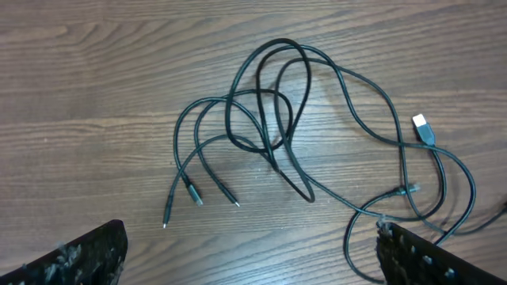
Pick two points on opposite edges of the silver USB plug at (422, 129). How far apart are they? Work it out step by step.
True span ≈ 4.3 cm
Opposite edges: (416, 116), (431, 146)
Apparent span = √((431 - 416)² + (146 - 116)²) = 34 px
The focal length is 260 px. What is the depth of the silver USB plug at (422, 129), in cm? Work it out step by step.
Depth = focal length × true span / apparent span = 260 × 4.3 / 34 = 32.9 cm
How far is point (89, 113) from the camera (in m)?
0.33
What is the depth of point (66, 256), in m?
0.07
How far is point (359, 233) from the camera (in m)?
0.34
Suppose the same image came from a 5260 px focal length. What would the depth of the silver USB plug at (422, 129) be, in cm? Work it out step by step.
Depth = focal length × true span / apparent span = 5260 × 4.3 / 34 = 665.2 cm
